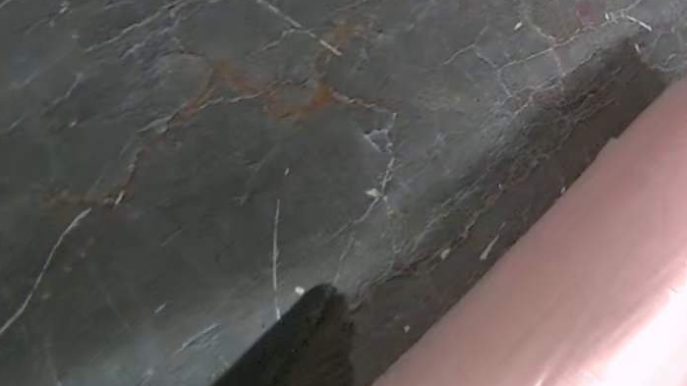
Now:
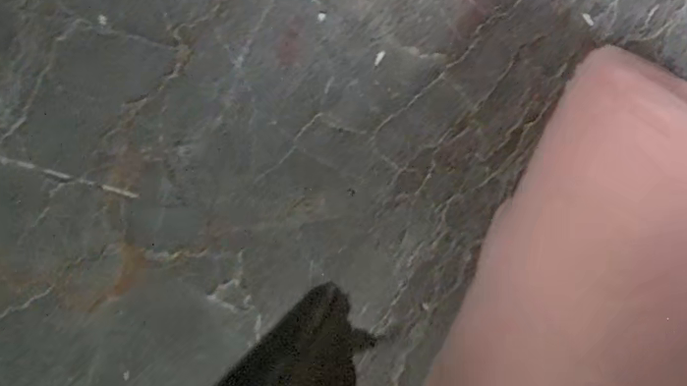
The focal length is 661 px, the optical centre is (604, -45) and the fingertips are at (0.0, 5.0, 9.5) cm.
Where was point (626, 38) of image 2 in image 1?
[654, 66]
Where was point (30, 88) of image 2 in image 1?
out of view
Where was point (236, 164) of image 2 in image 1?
[411, 57]
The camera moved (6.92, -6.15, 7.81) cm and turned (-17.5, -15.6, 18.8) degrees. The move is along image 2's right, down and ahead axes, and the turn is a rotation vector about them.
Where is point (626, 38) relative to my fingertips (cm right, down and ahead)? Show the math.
In image 1: (654, 66)
Lens distortion: small
Without the rotation = (654, 66) rotated by (17.5, 15.6, -18.8) degrees = (844, -189)
Disparity in y = -189 − 38 = -227 px
Pixels from centre = -189 − (-45) = -144 px
Depth = (focal length × move down − pixels from centre × move ahead) / disparity = (661 × (-6.15) − (-144) × 7.81) / (-227) = (-4065.15 − (-1124.64)) / (-227) = -2940.51 / (-227) = 13.0 cm
Right of the camera = (x − centre x) × depth / focal length = (626 − 604) × 13.0 / 661 = 0.4 cm
Down from the camera = (y − centre y) × depth / focal length = (38 − (-45)) × 13.0 / 661 = 1.6 cm
From the fingertips = (right, down, depth) − fingertips = (0.4, 1.6, 13.0) − (0.0, 5.0, 9.5) = (0.4, -3.4, 3.5) cm
Would closing now pinch that exact spot? no
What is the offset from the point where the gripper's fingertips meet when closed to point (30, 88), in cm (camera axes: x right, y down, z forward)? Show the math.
In image 1: out of view, so can't triangulate
Estimated depth ≈ 12.5 cm
Right of the camera = (x − centre x) × depth / focal length = (30 − 604) × 12.5 / 661 = -10.9 cm
Down from the camera = (y − centre y) × depth / focal length = (88 − (-45)) × 12.5 / 661 = 2.5 cm
From the fingertips = (right, down, depth) − fingertips = (-10.9, 2.5, 12.5) − (0.0, 5.0, 9.5) = (-10.9, -2.5, 3.0) cm
Would closing now pinch that exact spot? no
